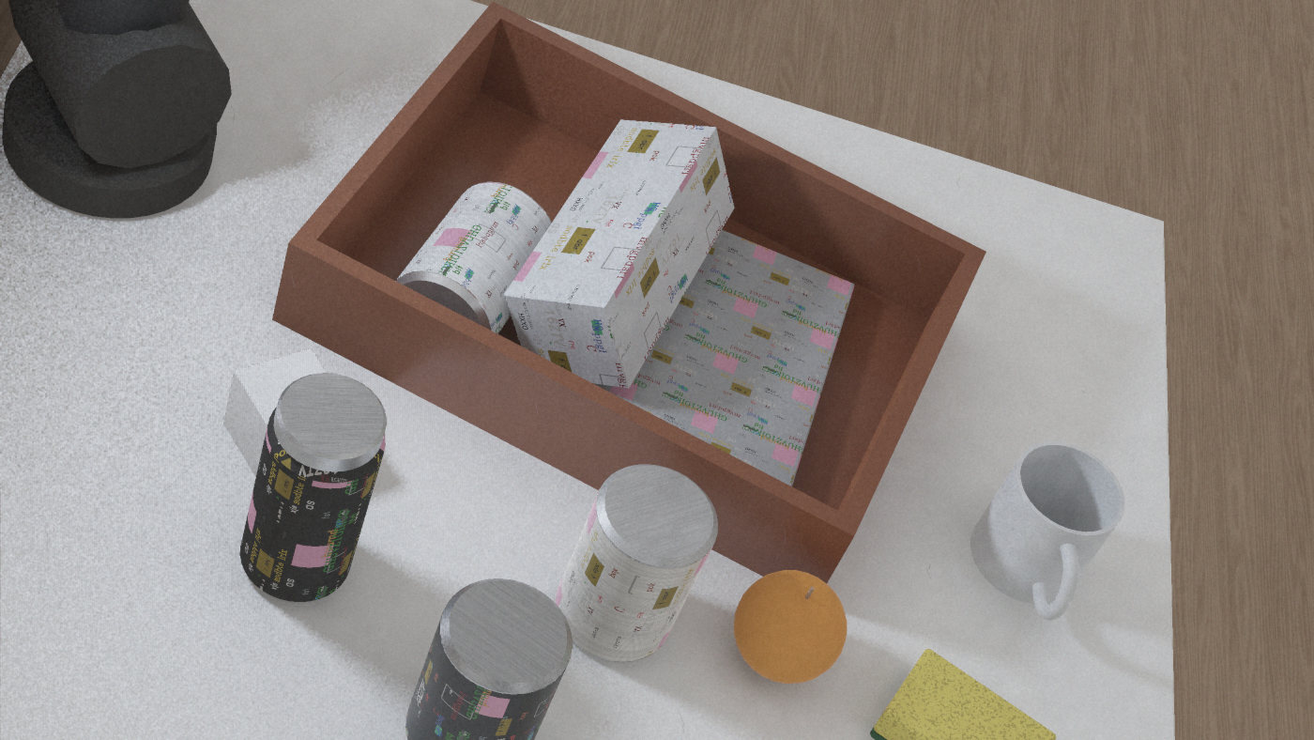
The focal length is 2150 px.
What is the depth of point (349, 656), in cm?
126.4
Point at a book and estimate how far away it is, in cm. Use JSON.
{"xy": [745, 354], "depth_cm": 148.1}
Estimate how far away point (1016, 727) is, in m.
1.327
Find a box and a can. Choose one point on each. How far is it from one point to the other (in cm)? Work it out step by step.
Box: at (622, 251), depth: about 140.3 cm
Can: at (491, 665), depth: about 115.5 cm
Offset across the image: about 24.5 cm
Depth offset = 140.3 - 115.5 = 24.8 cm
Straight-line distance = sqrt(offset across the image^2 + depth offset^2) = sqrt(24.5^2 + 24.8^2) = 34.9 cm
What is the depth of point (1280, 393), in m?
2.615
